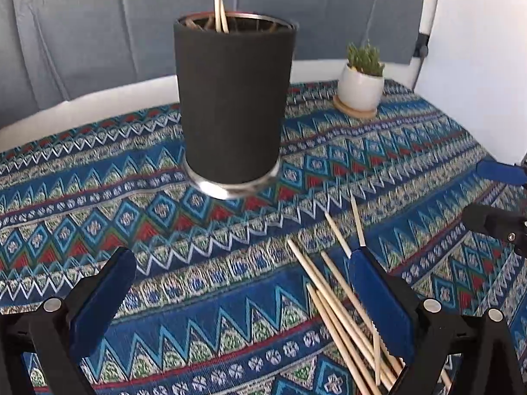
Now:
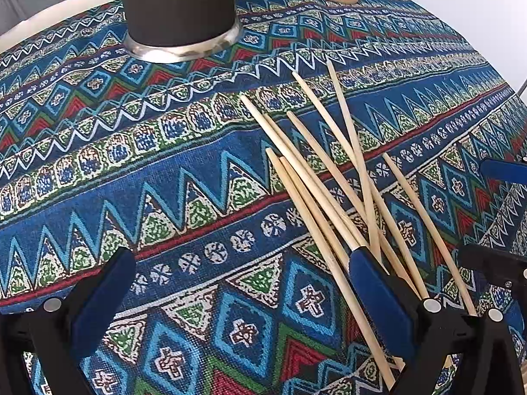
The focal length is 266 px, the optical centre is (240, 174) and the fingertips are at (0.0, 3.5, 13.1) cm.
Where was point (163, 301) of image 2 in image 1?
[238, 388]
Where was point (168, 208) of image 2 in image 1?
[239, 327]
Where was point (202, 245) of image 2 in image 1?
[264, 352]
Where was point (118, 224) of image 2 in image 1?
[202, 338]
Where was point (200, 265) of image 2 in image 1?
[263, 365]
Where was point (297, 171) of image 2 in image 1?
[327, 300]
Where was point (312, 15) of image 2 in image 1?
[339, 145]
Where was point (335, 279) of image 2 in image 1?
[350, 370]
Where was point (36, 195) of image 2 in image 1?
[125, 309]
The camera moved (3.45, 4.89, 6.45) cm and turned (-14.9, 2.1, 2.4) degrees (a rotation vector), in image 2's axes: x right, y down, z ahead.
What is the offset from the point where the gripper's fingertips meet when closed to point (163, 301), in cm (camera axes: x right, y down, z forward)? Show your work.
Match in image 1: (238, 388)
Lens distortion: too large to triangulate
Depth ≈ 11.2 cm
Right of the camera ≈ -3.6 cm
Down from the camera ≈ 6.0 cm
Offset = (right, down, depth) - fingertips = (-3.6, 6.0, 11.2) - (0.0, 3.5, 13.1) = (-3.6, 2.5, -1.9) cm
Between the fingers? no
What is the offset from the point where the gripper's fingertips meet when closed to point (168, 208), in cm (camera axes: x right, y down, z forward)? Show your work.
Match in image 1: (239, 327)
Lens distortion: large, but it has little effect on this depth
With the camera's turn undone = (239, 327) rotated by (14.9, -2.1, -2.4) degrees = (234, 245)
Disparity in x = 234 - 168 = 66 px
Pixels from centre = 234 - 240 = -6 px
Depth = (focal length · move right - pixels from centre · move ahead) / disparity = (266 · 3.45 - (-6) · 6.45) / 66 = (917.7 - (-38.7)) / 66 = 956.4 / 66 = 14.5 cm
Right of the camera = (x - centre x) · depth / focal length = (168 - 240) · 14.5 / 266 = -3.9 cm
Down from the camera = (y - centre y) · depth / focal length = (208 - 174) · 14.5 / 266 = 1.9 cm
Offset = (right, down, depth) - fingertips = (-3.9, 1.9, 14.5) - (0.0, 3.5, 13.1) = (-3.9, -1.6, 1.4) cm
Between the fingers? no
